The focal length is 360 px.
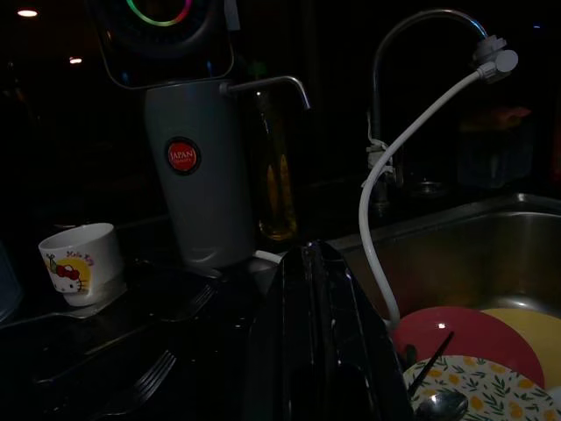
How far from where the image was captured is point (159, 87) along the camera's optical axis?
41.4cm

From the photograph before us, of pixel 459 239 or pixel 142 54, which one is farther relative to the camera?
pixel 459 239

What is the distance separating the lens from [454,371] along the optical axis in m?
0.498

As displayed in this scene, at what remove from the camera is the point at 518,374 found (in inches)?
18.52

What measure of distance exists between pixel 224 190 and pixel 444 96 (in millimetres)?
325

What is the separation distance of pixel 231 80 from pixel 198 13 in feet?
0.263

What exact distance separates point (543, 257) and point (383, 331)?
2.206 feet

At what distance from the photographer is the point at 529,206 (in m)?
0.616

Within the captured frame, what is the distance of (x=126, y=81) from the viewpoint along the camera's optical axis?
16.28 inches

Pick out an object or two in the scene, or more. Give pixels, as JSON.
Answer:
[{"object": "coloured light ring", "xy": [166, 13]}]

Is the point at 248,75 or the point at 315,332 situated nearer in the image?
the point at 315,332

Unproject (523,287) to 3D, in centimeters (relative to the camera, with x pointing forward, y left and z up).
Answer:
(61.8, -42.1, -13.7)

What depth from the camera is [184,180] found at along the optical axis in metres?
0.444

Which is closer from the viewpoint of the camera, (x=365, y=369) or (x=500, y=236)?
(x=365, y=369)

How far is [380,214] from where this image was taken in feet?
2.024

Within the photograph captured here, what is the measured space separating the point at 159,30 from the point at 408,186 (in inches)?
19.26

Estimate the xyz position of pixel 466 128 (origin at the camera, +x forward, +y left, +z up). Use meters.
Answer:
(0.651, -0.338, 0.147)

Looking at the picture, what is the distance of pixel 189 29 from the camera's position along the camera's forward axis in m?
0.407
